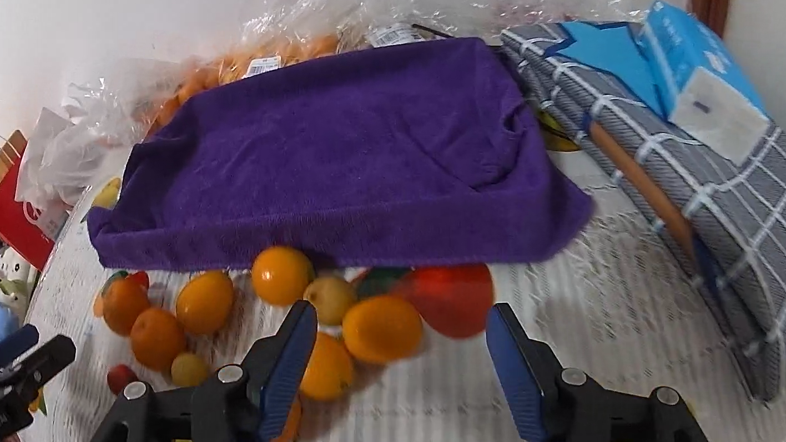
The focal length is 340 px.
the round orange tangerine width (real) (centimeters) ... 3.6
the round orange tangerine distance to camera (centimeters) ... 14.4
